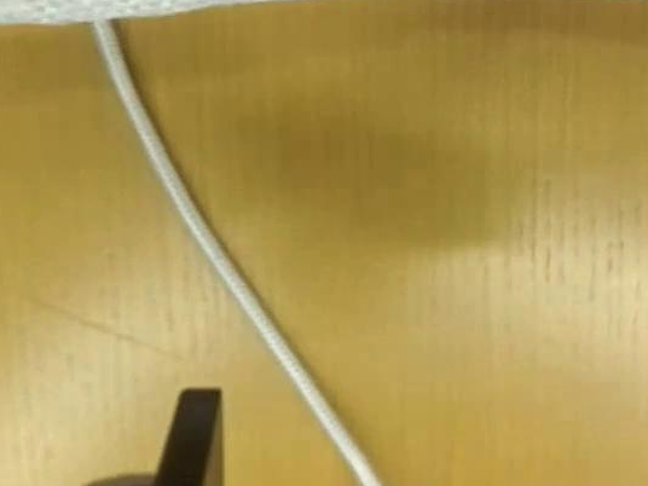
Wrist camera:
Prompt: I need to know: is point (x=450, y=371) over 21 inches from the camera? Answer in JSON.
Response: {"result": false}

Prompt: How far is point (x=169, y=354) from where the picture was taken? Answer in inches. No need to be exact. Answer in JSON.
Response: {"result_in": 12}

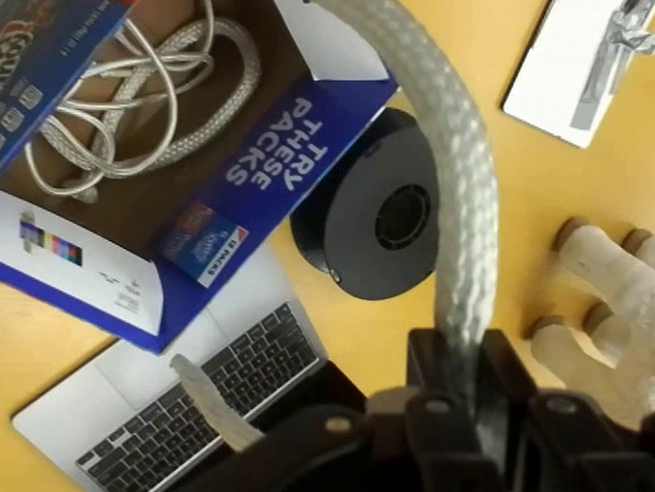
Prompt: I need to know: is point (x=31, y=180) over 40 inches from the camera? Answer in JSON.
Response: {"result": false}

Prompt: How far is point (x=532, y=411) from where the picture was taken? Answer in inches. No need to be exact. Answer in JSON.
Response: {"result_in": 5}

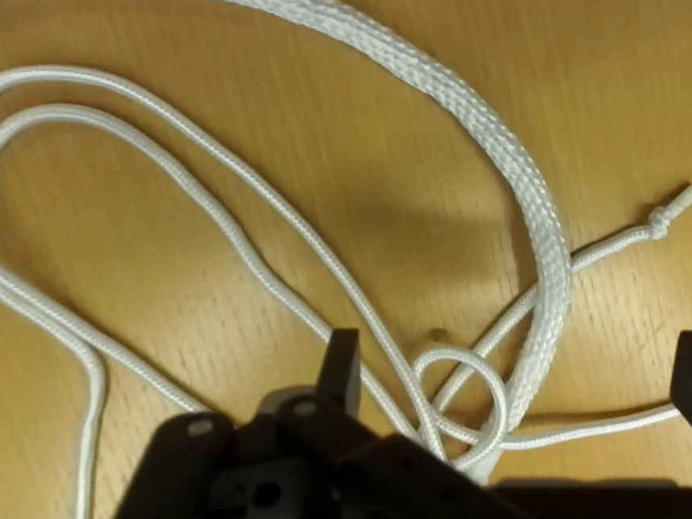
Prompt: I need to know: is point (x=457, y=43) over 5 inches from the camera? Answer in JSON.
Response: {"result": true}

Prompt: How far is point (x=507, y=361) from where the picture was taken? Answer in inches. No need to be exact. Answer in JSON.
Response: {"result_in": 10}

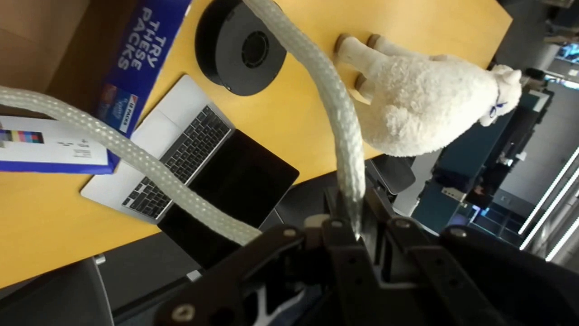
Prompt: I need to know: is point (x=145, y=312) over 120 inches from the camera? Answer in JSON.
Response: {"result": false}

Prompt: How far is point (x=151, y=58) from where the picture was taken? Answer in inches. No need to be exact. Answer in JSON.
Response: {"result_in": 15}

